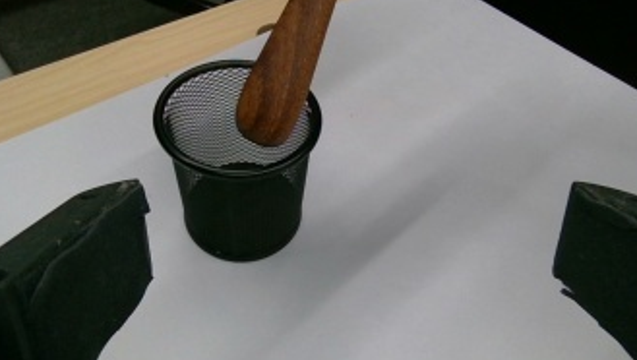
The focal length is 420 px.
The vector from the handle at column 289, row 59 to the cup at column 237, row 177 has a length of 2.5 inches.
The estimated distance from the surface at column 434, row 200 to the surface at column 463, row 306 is 3.5 inches.
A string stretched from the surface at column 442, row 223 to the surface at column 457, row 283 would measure 2.0 inches.
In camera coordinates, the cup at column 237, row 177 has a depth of 8.2 inches.
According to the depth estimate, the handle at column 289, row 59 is 7.4 inches from the camera.
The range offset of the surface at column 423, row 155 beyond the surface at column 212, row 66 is 4.3 inches.
